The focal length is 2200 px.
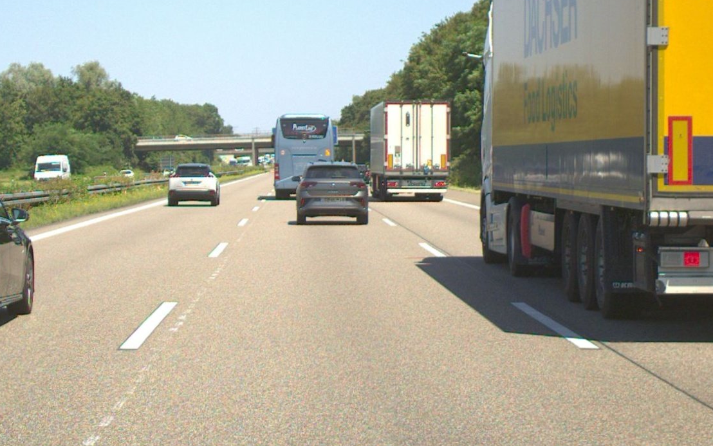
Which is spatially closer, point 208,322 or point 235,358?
point 235,358

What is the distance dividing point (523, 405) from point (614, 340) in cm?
508

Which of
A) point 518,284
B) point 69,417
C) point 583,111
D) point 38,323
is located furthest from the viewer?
point 518,284

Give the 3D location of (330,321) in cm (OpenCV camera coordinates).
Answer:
(-25, 92, 2080)

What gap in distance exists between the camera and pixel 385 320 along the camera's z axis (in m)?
21.1

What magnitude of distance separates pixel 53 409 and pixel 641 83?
7.61 m

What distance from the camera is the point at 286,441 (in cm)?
1212

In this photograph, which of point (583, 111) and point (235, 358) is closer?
point (235, 358)

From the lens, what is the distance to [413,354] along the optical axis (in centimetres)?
1756

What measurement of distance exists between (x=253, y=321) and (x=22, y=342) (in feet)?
8.79

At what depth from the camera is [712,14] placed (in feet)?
54.8

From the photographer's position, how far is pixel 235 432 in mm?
12483

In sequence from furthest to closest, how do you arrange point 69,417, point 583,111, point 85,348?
point 583,111
point 85,348
point 69,417

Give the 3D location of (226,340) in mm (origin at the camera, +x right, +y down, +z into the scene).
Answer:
(-1113, 997, 18918)

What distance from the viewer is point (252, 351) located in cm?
1776

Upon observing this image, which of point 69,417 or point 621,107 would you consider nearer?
point 69,417

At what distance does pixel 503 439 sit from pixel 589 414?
141cm

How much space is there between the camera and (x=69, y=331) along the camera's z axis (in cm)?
1954

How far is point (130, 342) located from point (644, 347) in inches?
169

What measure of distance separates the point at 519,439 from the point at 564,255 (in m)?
14.4

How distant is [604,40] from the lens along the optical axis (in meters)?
21.9

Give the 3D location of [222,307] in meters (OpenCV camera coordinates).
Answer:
(-1.38, 0.87, 22.80)

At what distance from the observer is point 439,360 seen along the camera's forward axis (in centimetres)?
1695
